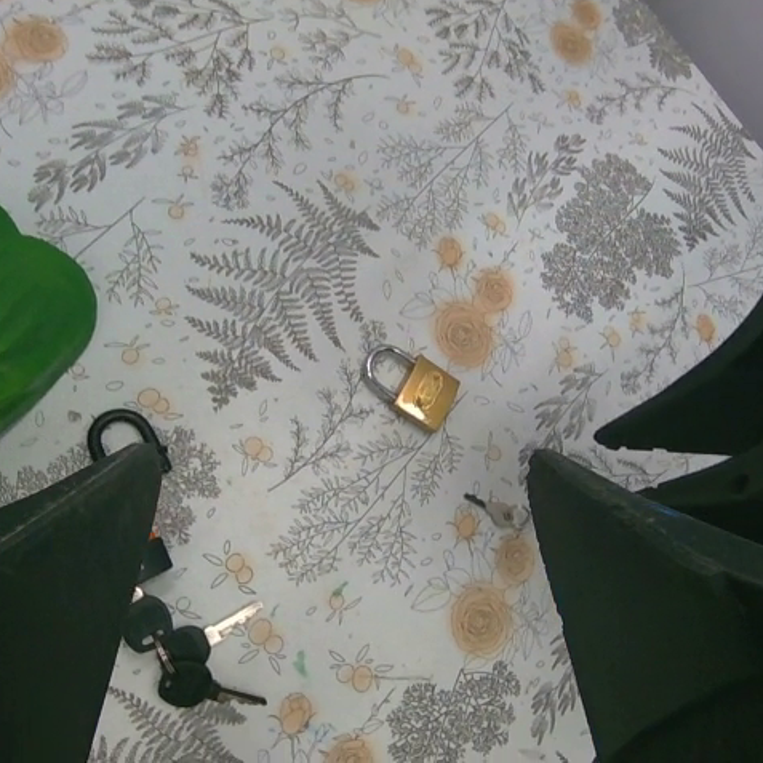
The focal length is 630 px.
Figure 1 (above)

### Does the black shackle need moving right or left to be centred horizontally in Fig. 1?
right

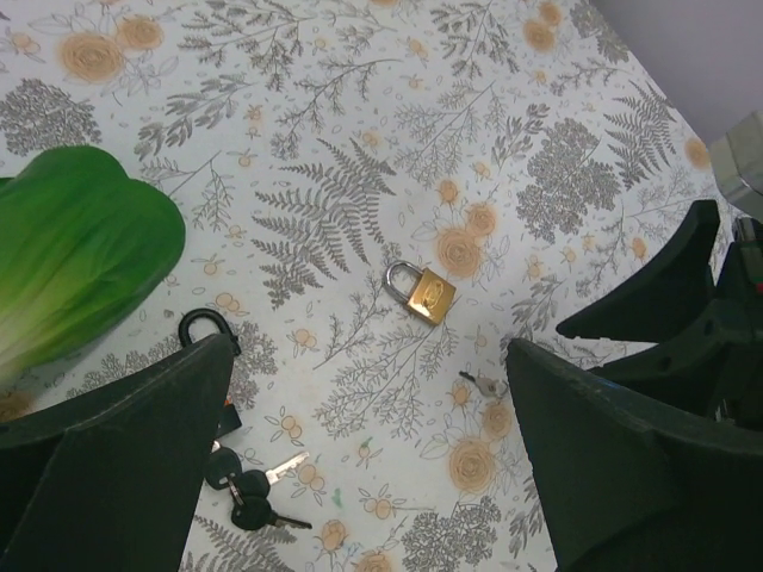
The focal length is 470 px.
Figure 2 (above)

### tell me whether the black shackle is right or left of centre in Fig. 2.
left

